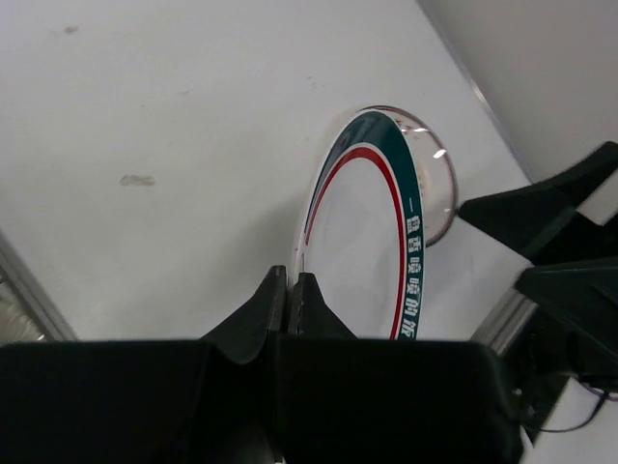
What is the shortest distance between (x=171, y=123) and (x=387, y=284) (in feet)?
0.974

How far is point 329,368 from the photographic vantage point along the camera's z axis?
0.110ft

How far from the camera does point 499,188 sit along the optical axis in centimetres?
62.0

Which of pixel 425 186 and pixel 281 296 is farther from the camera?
pixel 425 186

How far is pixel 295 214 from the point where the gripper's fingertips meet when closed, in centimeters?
29.4

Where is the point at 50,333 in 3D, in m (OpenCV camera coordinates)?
(-0.214, 0.081, 0.311)

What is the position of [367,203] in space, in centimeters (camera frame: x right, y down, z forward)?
(3.2, -1.8, 21.0)

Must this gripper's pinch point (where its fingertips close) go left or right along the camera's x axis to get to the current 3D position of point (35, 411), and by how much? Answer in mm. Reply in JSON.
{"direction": "left", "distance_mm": 16}

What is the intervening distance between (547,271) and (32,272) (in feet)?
1.234

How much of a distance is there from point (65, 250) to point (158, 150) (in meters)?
0.131

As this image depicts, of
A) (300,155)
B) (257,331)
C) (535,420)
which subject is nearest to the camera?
(535,420)

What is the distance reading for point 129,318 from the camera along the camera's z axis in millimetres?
341

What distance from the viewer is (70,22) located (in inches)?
14.90

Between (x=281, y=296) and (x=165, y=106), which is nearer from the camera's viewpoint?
(x=281, y=296)

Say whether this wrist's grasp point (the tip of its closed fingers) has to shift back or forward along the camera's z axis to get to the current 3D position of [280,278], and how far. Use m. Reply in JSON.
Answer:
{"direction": "back", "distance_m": 0.018}

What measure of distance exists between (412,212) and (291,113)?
27.0 centimetres

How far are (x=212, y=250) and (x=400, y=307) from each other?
215 millimetres

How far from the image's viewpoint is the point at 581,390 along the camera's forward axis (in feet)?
1.918

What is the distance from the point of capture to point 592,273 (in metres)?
0.188

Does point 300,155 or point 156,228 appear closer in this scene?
point 156,228

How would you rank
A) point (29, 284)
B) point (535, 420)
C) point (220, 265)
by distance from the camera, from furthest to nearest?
point (220, 265)
point (29, 284)
point (535, 420)

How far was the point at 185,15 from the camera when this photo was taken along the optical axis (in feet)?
1.437

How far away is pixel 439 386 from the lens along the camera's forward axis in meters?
0.032

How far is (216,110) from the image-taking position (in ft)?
1.402

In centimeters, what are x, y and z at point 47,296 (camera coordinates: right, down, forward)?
(-22.1, 5.1, 31.7)

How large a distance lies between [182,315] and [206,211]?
108 mm

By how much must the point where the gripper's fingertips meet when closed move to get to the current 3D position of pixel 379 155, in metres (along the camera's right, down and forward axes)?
(0.046, -0.062, 0.065)
